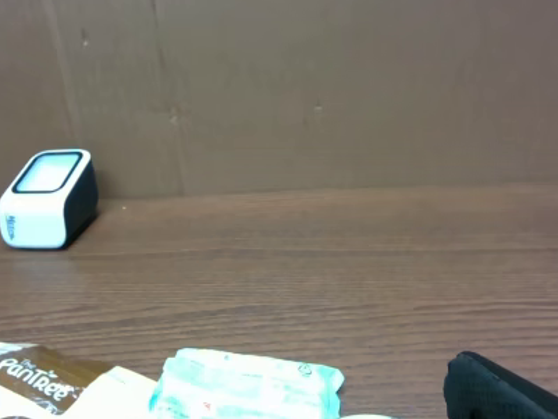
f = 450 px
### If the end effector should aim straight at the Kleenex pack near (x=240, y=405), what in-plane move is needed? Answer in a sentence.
Move the gripper 0.5 cm to the right and 15.8 cm down.

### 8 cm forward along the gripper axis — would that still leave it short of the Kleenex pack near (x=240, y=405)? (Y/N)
Y

